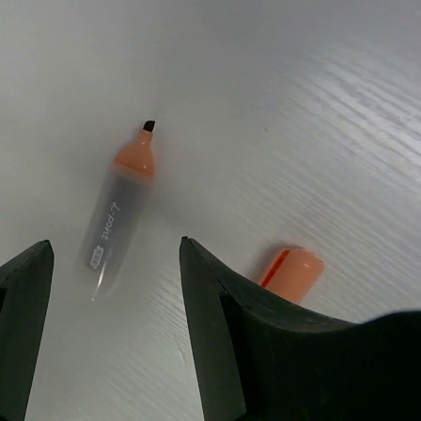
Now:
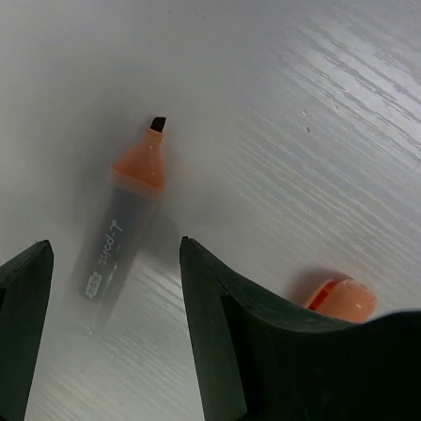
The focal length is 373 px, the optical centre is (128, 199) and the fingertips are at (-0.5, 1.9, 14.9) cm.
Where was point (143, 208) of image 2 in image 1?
[138, 192]
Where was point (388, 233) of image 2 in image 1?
[332, 211]
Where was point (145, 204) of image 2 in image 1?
[139, 189]
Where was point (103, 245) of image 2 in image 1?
[105, 223]
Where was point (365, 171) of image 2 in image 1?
[311, 161]
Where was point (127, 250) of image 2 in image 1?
[124, 226]
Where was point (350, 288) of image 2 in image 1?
[300, 253]
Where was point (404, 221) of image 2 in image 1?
[344, 201]
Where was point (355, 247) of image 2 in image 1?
[307, 223]
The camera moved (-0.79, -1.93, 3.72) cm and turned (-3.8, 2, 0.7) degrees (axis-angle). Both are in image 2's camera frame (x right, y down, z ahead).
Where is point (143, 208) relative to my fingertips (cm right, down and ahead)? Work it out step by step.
In image 1: (138, 192)
Lens distortion: small
With the camera's turn undone = (138, 192) rotated by (3.8, -2, -0.7) degrees = (125, 167)
Parallax in y = 167 - 208 = -41 px
Pixels from centre = 167 - 199 = -32 px
Depth = (focal length * move down - pixels from centre * move ahead) / parallax = (373 * (-1.93) - (-32) * 3.72) / (-41) = (-719.89 - (-119.04)) / (-41) = -600.85 / (-41) = 14.7 cm
Right of the camera = (x - centre x) * depth / focal length = (143 - 128) * 14.7 / 373 = 0.6 cm
Down from the camera = (y - centre y) * depth / focal length = (208 - 199) * 14.7 / 373 = 0.4 cm
Offset = (right, down, depth) - fingertips = (0.6, 0.4, 14.7) - (-0.5, 1.9, 14.9) = (1.1, -1.5, -0.2) cm
Between the fingers? maybe
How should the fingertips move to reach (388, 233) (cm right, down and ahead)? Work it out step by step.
In image 1: (332, 211)
Lens distortion: small
With the camera's turn undone = (332, 211) rotated by (3.8, -2, -0.7) degrees = (315, 184)
Parallax in x = 315 - 388 = -73 px
Pixels from centre = 315 - 128 = 187 px
Depth = (focal length * move right - pixels from centre * move ahead) / parallax = (373 * (-0.79) - 187 * 3.72) / (-73) = (-294.67 - 695.64) / (-73) = -990.31 / (-73) = 13.6 cm
Right of the camera = (x - centre x) * depth / focal length = (388 - 128) * 13.6 / 373 = 9.5 cm
Down from the camera = (y - centre y) * depth / focal length = (233 - 199) * 13.6 / 373 = 1.2 cm
Offset = (right, down, depth) - fingertips = (9.5, 1.2, 13.6) - (-0.5, 1.9, 14.9) = (10.0, -0.7, -1.3) cm
Between the fingers? no
